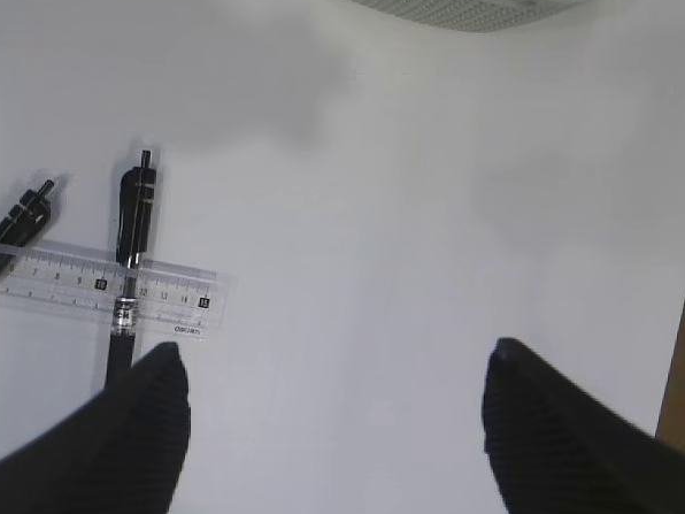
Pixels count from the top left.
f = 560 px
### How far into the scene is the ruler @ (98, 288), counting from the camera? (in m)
0.281 m

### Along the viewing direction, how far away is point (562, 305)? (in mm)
358 mm

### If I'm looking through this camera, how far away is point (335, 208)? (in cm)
31.6 cm

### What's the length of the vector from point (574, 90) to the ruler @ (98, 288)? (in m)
0.297 m

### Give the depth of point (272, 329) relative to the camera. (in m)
0.313 m

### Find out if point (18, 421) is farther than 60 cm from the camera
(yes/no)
no

